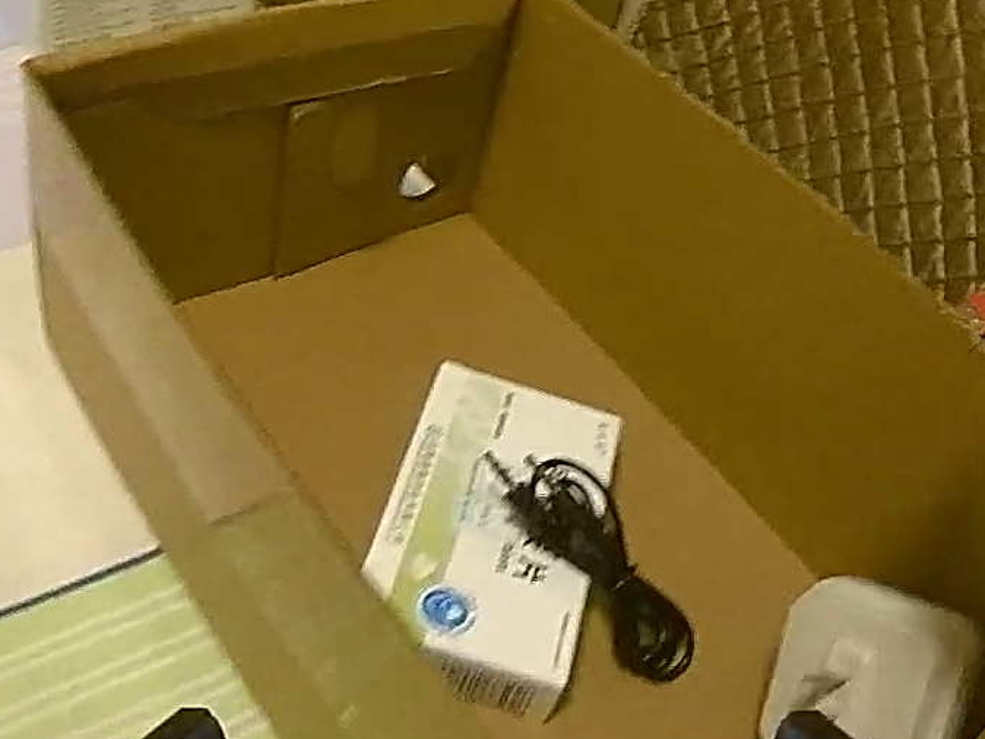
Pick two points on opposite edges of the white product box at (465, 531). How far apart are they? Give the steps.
True span ≈ 6.3 cm
Opposite edges: (387, 506), (573, 567)
Span in the image = √((573 - 387)² + (567 - 506)²) = 196 px
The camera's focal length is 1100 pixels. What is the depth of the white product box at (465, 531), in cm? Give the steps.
Distance = focal length · true span / span in the image = 1100 · 6.3 / 196 = 35.4 cm
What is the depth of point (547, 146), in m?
0.437
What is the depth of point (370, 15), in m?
0.369
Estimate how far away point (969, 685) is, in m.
0.334
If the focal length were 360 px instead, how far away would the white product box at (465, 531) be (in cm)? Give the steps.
Distance = focal length · true span / span in the image = 360 · 6.3 / 196 = 11.6 cm
